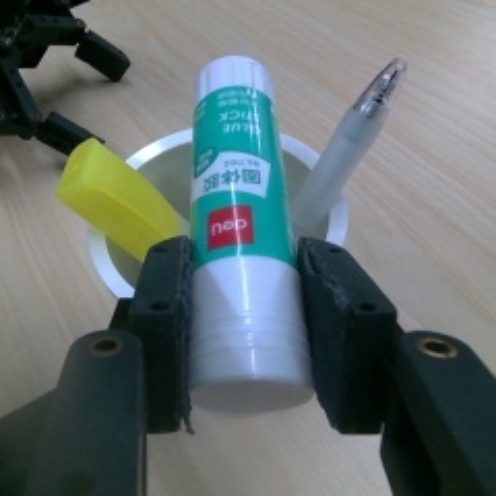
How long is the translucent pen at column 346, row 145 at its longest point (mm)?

56 millimetres

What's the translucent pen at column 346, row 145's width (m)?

0.010 metres

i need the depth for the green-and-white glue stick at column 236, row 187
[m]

0.107 metres

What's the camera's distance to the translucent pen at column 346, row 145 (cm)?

13.0 centimetres

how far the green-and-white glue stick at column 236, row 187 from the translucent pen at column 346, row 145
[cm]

4.3 centimetres

